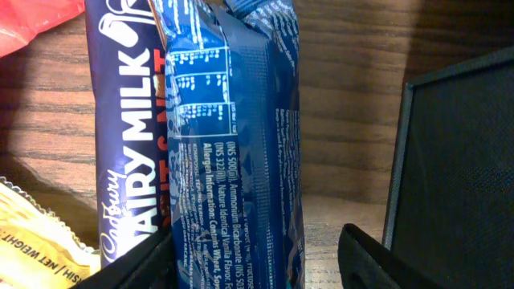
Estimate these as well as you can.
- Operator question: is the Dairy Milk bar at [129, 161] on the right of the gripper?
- No.
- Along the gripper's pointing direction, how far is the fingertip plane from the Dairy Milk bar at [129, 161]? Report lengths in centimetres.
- 0.8 cm.
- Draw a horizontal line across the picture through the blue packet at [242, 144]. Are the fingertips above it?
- No.
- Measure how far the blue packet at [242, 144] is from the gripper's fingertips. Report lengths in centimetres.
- 4.2 cm.
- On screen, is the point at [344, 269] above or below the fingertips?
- Below.
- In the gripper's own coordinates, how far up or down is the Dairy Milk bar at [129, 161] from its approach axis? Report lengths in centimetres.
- Up: 2.7 cm.
